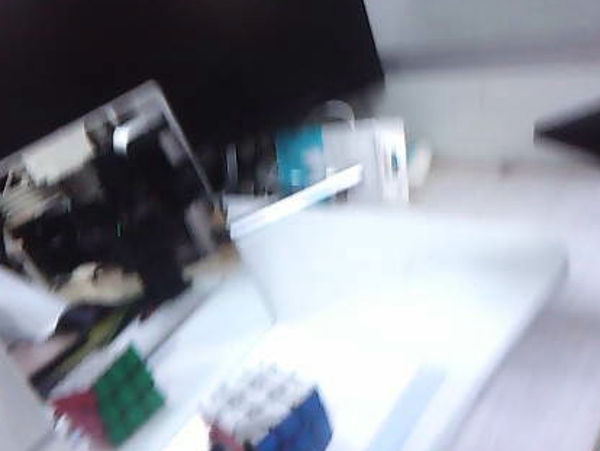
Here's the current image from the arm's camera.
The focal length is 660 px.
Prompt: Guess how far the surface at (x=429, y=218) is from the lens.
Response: Its depth is about 26.8 inches.

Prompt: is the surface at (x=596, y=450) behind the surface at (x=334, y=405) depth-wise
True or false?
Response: false

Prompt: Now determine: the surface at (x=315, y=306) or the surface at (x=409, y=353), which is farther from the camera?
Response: The surface at (x=315, y=306) lies farther out.

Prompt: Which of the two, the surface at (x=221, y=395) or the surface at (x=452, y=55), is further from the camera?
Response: The surface at (x=452, y=55) is the farther one.

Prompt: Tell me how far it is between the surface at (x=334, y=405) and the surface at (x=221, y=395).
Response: That's roughly 3.3 inches.

